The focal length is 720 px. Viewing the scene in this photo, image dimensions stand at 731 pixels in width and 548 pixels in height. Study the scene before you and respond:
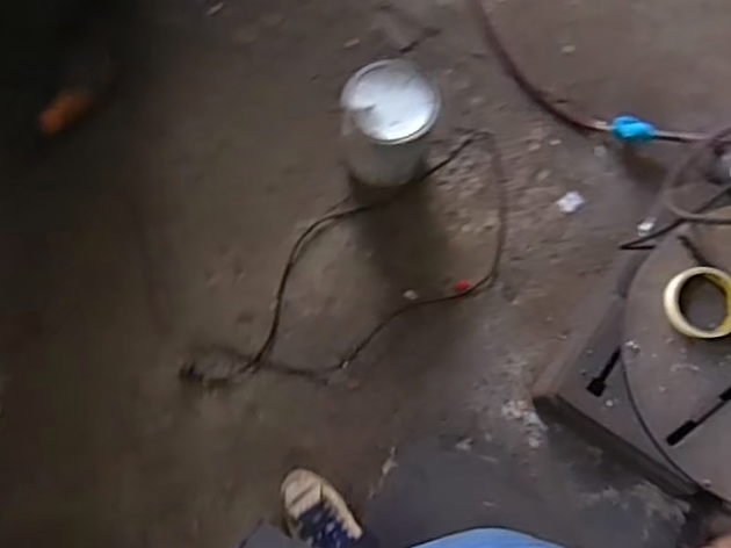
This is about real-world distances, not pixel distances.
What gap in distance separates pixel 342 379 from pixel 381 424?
0.366 feet

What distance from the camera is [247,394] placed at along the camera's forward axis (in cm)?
137.6

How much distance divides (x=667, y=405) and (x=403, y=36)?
1.005m

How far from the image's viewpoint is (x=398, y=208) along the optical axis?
144.7cm

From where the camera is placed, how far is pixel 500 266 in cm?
143.5

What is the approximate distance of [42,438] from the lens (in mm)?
1392

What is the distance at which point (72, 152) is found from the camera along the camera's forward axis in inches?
57.95

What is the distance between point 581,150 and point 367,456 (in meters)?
0.766

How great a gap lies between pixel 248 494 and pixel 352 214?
0.574 metres

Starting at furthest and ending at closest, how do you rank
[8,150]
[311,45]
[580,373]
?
1. [311,45]
2. [8,150]
3. [580,373]

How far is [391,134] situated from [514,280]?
15.11 inches

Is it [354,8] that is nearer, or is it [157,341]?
[157,341]

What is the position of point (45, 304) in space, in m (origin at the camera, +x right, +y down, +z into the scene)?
(-0.651, 0.063, 1.468)

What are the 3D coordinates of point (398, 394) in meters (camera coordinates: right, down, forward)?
(0.063, 0.229, 1.376)

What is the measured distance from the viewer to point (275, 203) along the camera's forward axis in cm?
148.8

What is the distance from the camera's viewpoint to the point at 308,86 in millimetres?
1580

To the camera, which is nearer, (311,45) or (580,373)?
(580,373)

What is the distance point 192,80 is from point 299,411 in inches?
28.93

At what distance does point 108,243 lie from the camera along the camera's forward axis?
147.4cm

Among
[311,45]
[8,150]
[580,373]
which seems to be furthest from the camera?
[311,45]

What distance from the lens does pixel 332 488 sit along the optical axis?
131.6 centimetres

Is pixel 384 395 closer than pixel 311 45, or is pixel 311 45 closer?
pixel 384 395

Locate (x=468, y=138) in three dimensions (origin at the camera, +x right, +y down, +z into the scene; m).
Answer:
(0.210, -0.277, 1.475)
